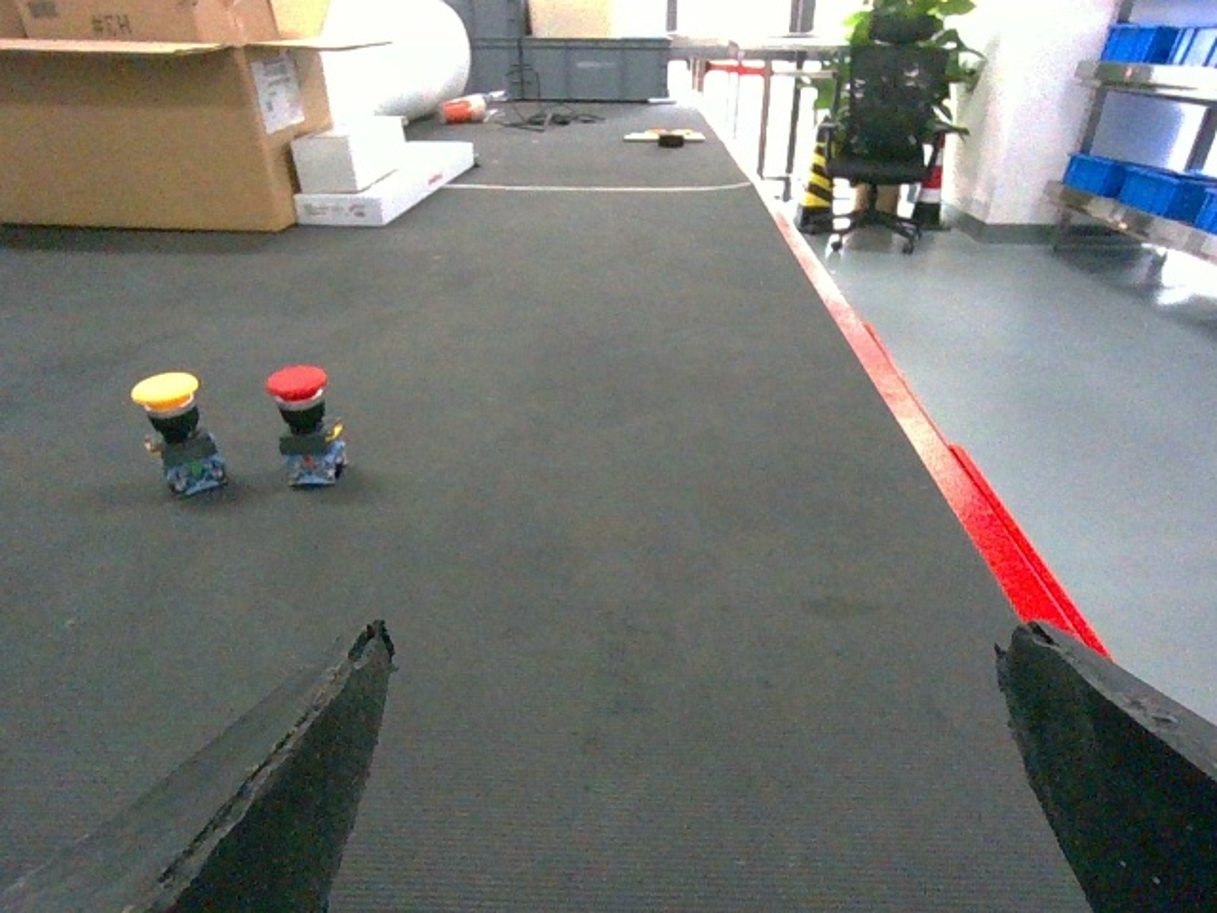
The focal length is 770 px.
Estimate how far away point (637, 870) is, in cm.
29.8
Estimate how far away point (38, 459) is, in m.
0.56
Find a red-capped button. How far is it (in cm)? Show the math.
Location: (293, 385)
Edge pixels: (267, 384), (324, 384)
Apparent span = 324 − 267 = 57 px
Real span ≈ 3.6 cm
Depth = focal length × real span ÷ apparent span = 770 × 3.6 ÷ 57 = 48.6 cm
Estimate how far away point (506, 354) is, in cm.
75.2
